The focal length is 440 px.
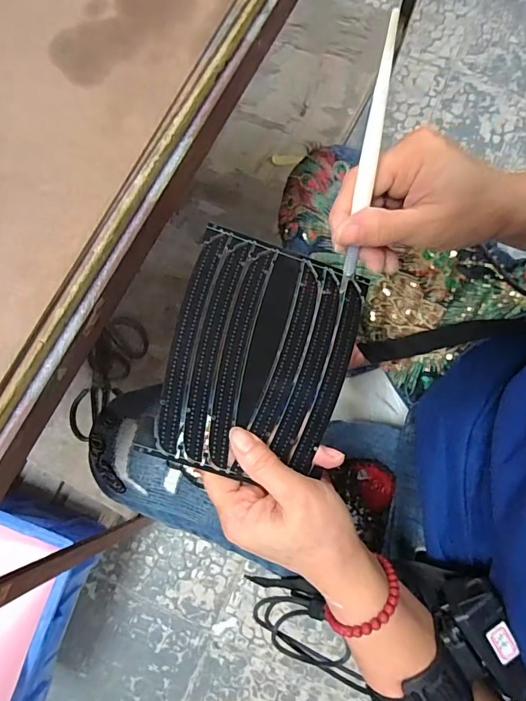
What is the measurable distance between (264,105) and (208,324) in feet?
2.475

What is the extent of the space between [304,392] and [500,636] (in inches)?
7.68

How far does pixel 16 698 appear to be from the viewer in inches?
23.37

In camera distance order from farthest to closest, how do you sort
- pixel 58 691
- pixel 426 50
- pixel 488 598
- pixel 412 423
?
1. pixel 426 50
2. pixel 58 691
3. pixel 412 423
4. pixel 488 598

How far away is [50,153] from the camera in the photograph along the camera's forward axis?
0.267 m

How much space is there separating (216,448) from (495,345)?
0.269 metres

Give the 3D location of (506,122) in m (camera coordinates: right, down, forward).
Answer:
(0.609, -0.567, 1.149)

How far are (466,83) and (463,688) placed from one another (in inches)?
52.52

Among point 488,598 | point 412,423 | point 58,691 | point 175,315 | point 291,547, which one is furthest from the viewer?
point 58,691

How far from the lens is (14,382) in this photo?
9.20 inches

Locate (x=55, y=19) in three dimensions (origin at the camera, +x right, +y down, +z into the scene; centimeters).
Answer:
(-13.5, -21.4, 29.1)

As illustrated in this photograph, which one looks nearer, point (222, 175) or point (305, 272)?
point (305, 272)

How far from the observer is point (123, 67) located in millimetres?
284

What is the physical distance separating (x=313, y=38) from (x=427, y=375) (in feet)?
2.609

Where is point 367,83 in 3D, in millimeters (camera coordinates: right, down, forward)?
(201, -512, 882)

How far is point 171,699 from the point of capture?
2.819ft

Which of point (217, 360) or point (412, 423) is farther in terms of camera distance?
point (412, 423)

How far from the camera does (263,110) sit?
0.881 m

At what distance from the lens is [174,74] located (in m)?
0.283

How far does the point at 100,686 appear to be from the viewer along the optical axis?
867 mm

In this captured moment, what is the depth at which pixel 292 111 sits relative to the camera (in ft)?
2.876

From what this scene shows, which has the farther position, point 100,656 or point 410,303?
point 100,656

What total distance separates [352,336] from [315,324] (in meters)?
0.028
